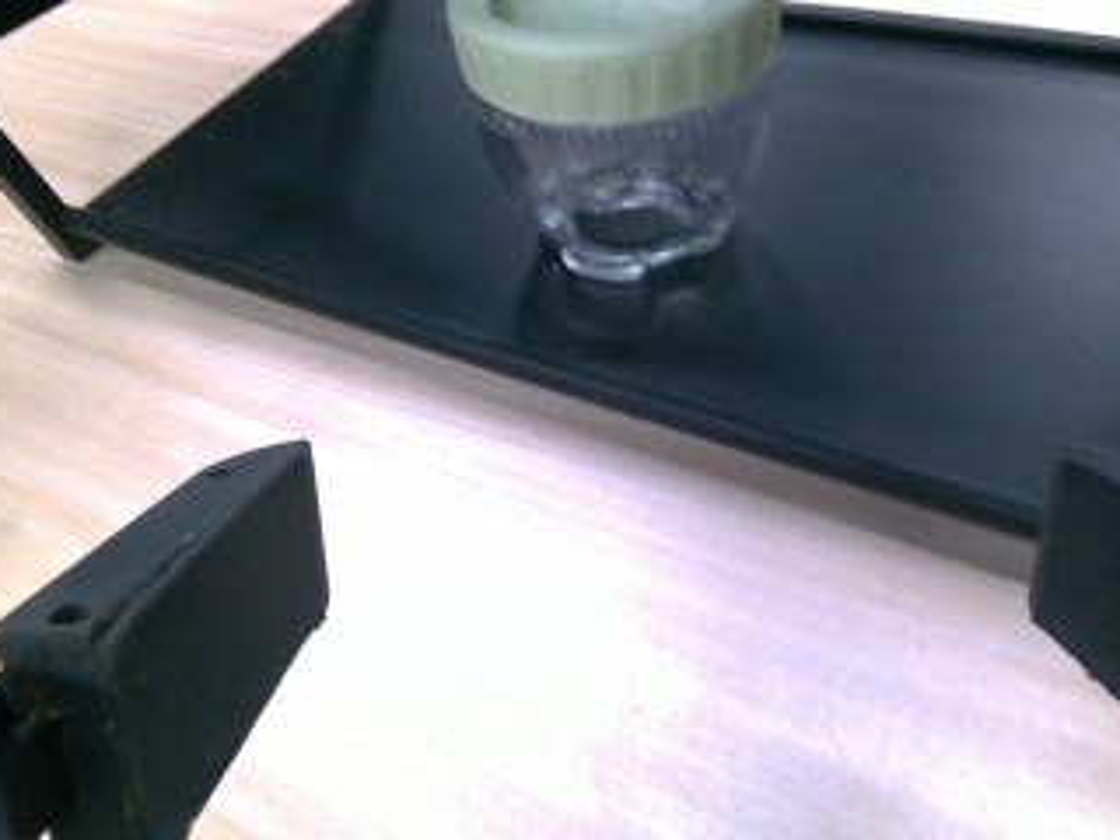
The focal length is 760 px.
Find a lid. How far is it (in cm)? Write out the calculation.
Position in the image: (589, 61)
Edge pixels: (460, 63), (768, 63)
Span in pixels = 768 - 460 = 308 px
Real span ≈ 7.1 cm
Depth = focal length × real span / span in pixels = 760 × 7.1 / 308 = 17.5 cm
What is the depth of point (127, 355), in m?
0.24
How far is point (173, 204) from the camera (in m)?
0.27
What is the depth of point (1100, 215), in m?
0.21
